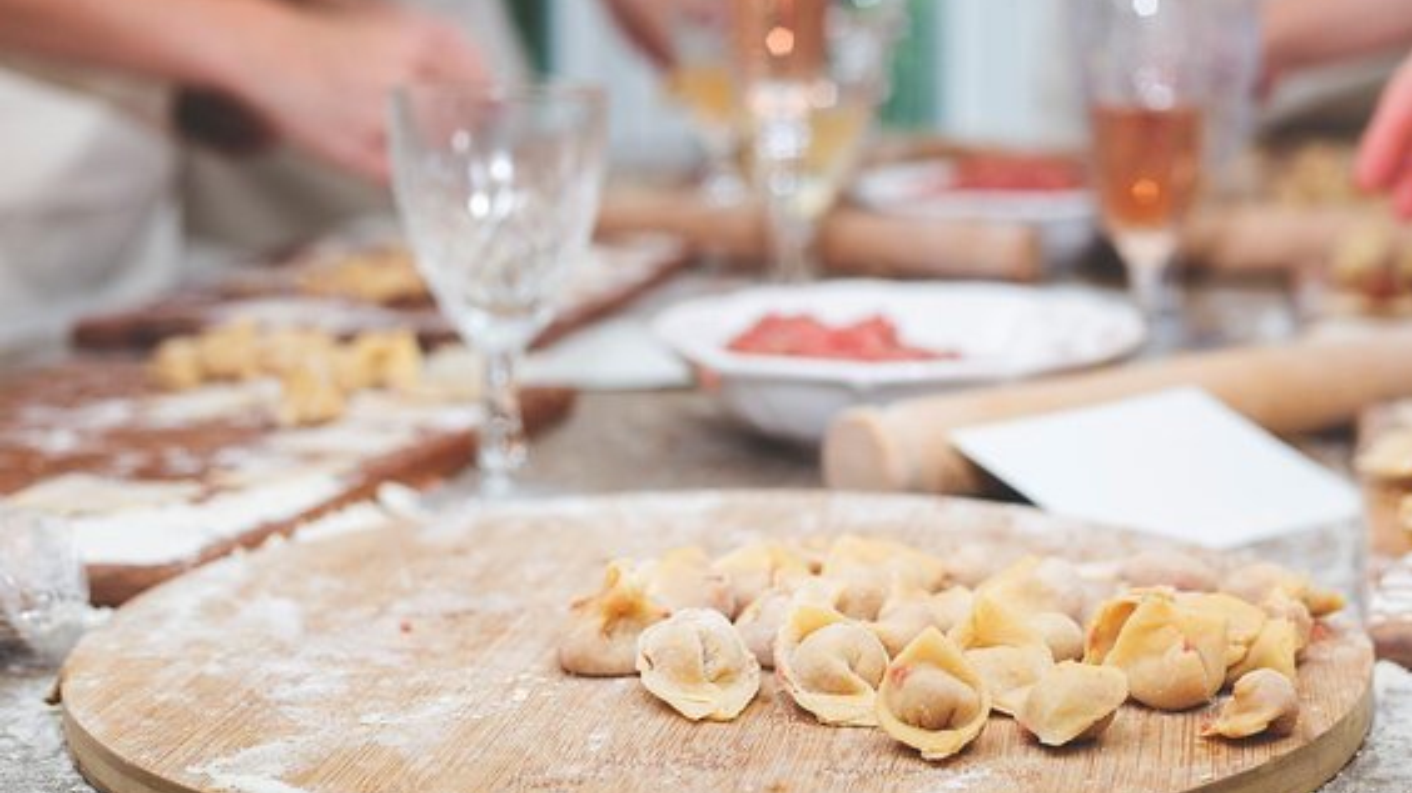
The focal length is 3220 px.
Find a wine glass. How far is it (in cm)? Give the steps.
Pixel: (496, 223)
Edge pixels: (496, 88), (501, 494)
Span in pixels = sqrt((501 - 496)**2 + (494 - 88)**2) = 406 px
True span ~ 16.5 cm
Depth = focal length * true span / span in pixels = 3220 * 16.5 / 406 = 130.9 cm
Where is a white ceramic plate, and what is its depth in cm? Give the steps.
Pixel: (920, 321)
Edge pixels: (664, 341), (1140, 321)
Span in pixels = sqrt((1140 - 664)**2 + (341 - 321)**2) = 476 px
True span ~ 21.3 cm
Depth = focal length * true span / span in pixels = 3220 * 21.3 / 476 = 144.1 cm
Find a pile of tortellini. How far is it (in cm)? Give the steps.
Pixel: (950, 641)
Edge pixels: (567, 626), (1303, 649)
Span in pixels = sqrt((1303 - 567)**2 + (649 - 626)**2) = 736 px
True span ~ 23.3 cm
Depth = focal length * true span / span in pixels = 3220 * 23.3 / 736 = 101.9 cm
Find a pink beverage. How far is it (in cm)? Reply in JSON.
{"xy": [779, 11], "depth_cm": 159.6}
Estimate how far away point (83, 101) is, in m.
2.08
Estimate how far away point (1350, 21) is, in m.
2.04
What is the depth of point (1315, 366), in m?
1.37
